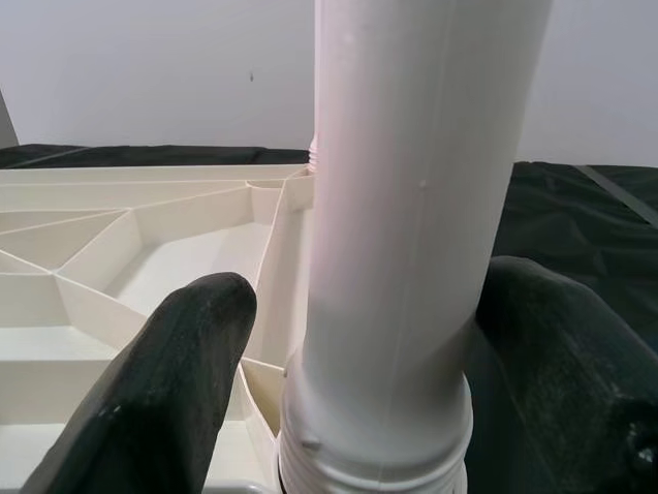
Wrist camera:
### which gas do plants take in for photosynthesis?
carbon dioxide

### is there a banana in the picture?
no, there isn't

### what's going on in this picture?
two dark gripper fingers are on either side of a white plastic tube, with a ribbed off-white plastic panel and black sheeting behind it.

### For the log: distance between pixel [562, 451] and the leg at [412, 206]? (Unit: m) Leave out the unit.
0.044

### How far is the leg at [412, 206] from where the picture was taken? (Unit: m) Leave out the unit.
0.064

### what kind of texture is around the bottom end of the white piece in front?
ridged rings, like screw threads

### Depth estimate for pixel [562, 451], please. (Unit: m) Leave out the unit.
0.064

